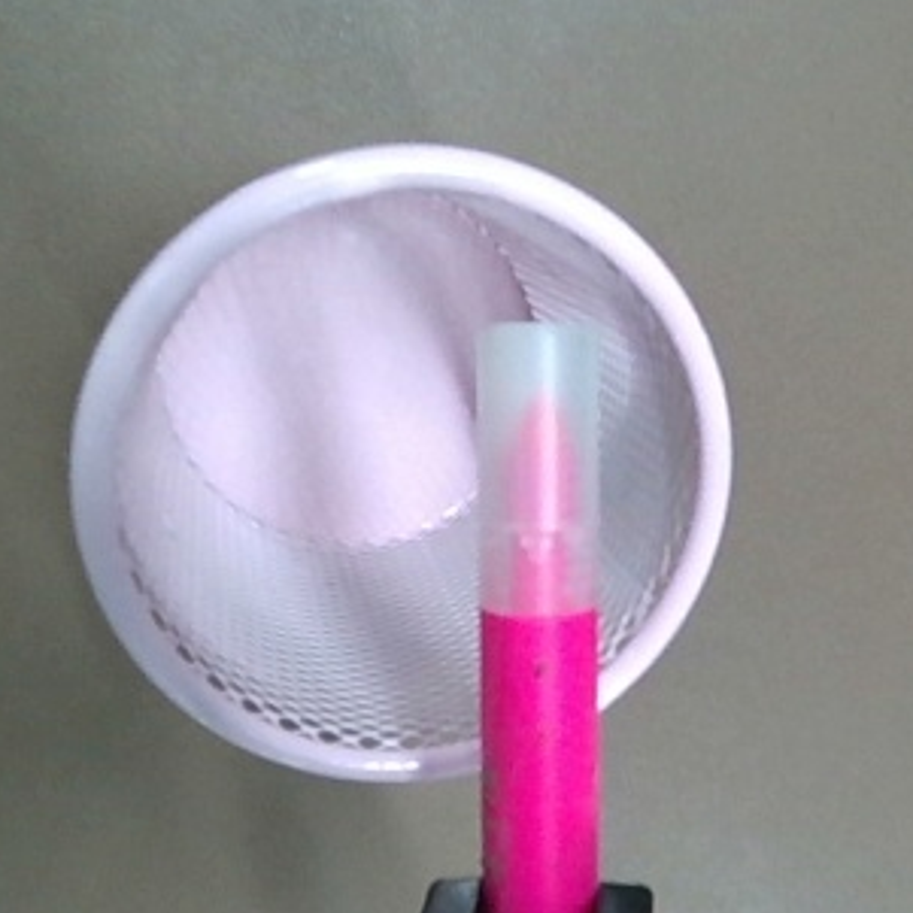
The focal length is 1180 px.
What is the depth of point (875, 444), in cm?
29.8
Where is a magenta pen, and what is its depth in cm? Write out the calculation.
Pixel: (538, 368)
Endpoints: (485, 789), (600, 788)
Apparent size = sqrt((600 - 485)^2 + (789 - 788)^2) = 115 px
Real size ≈ 1.5 cm
Depth = focal length * real size / apparent size = 1180 * 1.5 / 115 = 15.4 cm
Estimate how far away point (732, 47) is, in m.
0.255
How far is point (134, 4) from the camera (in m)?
0.215
